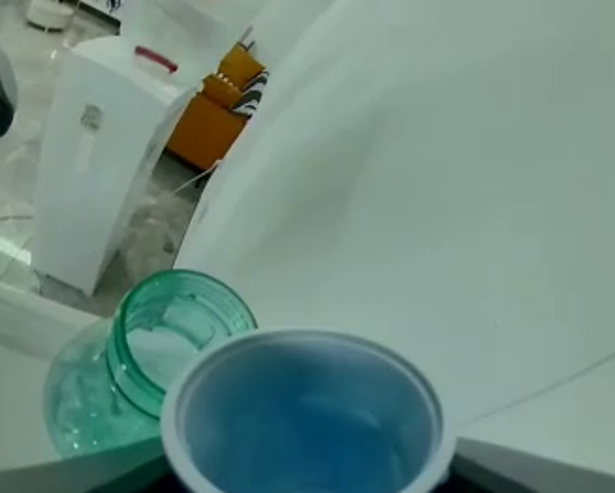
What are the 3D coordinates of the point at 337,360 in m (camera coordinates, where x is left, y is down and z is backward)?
(-0.010, 0.039, -0.091)

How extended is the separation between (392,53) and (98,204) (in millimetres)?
819

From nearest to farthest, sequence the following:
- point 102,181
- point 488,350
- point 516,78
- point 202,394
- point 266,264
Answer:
1. point 202,394
2. point 488,350
3. point 516,78
4. point 266,264
5. point 102,181

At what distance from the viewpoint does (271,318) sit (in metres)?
0.309

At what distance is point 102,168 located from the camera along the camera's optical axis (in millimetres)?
659

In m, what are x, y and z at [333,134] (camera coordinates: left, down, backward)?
(-0.042, -0.180, -0.451)

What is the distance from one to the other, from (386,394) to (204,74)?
80.7 centimetres

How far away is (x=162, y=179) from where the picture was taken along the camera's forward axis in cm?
168.0

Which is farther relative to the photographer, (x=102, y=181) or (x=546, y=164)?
(x=102, y=181)

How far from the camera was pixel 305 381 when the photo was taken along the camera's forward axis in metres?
0.092

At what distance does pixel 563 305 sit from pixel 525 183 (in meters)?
0.083

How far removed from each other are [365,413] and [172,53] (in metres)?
0.769

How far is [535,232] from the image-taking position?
5.29 inches

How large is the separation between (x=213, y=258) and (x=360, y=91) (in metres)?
0.477

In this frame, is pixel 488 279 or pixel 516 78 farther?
pixel 516 78

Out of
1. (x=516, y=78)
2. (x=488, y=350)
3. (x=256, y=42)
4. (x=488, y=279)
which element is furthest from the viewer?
(x=256, y=42)

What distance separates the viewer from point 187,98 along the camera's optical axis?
0.716 m

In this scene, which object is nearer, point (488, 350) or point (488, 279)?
point (488, 350)

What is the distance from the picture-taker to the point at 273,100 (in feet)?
4.070

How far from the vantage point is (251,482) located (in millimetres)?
86

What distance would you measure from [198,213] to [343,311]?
1.284 meters

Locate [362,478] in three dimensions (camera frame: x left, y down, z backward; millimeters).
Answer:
(-21, 85, -84)

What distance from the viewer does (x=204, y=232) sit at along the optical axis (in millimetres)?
959
